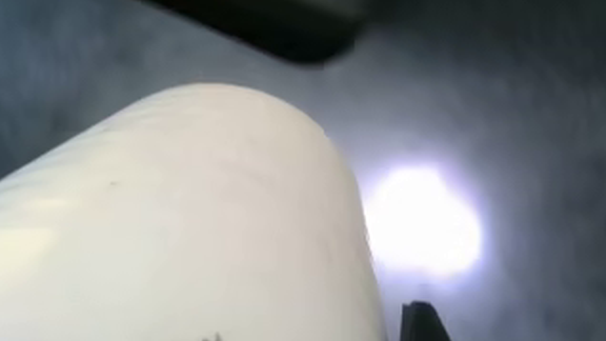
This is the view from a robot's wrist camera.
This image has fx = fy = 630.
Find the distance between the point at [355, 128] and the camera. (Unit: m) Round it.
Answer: 0.26 m
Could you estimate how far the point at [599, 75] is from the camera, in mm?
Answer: 237 mm
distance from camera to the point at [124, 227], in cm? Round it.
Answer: 8 cm
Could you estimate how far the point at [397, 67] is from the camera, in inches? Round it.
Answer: 10 in
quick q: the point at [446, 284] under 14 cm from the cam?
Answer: no
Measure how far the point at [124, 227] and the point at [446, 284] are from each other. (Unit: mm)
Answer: 216 mm
